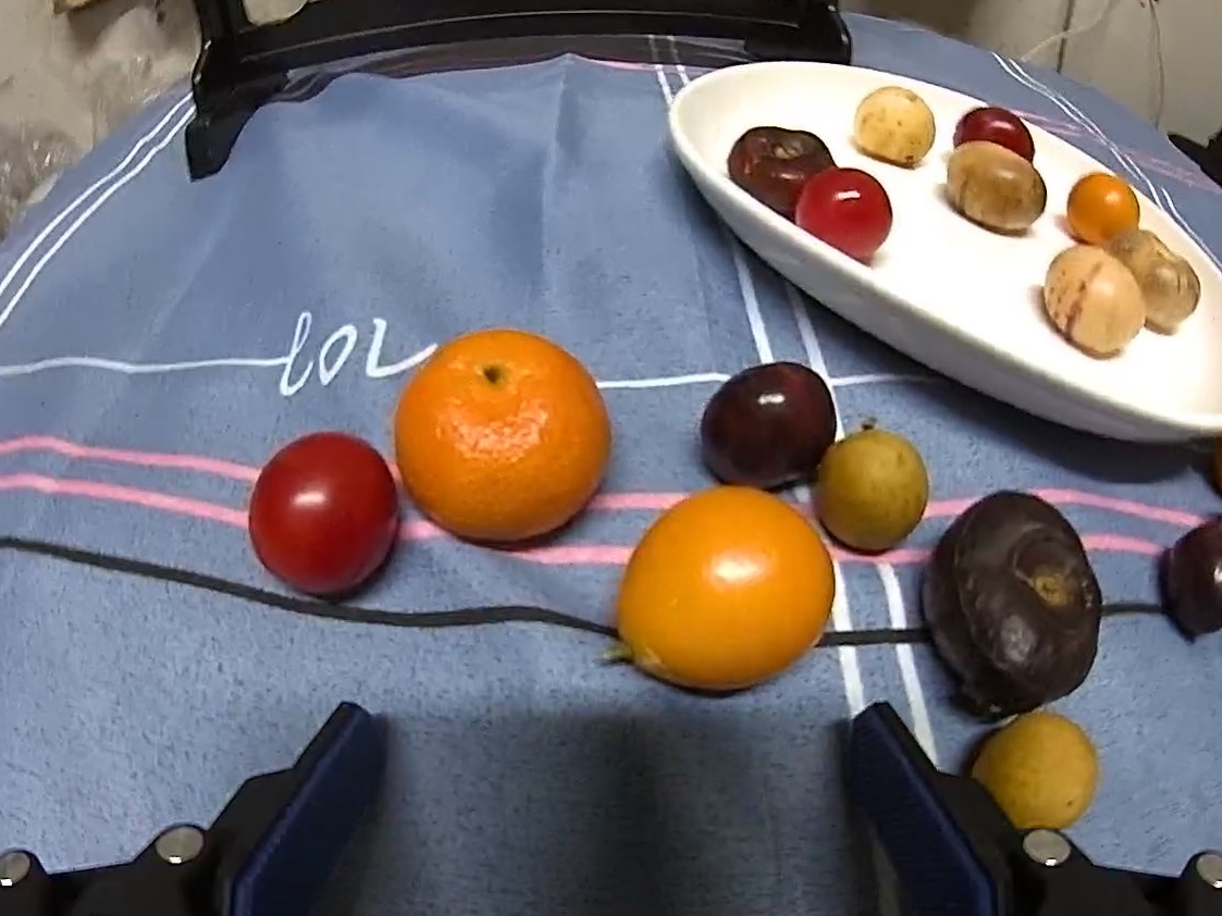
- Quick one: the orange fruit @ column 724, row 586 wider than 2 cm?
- yes
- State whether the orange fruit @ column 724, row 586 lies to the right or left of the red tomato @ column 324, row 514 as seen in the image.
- right
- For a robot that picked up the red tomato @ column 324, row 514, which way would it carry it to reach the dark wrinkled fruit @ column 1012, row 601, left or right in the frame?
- right
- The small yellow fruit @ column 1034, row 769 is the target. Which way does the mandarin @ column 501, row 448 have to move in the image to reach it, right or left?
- right
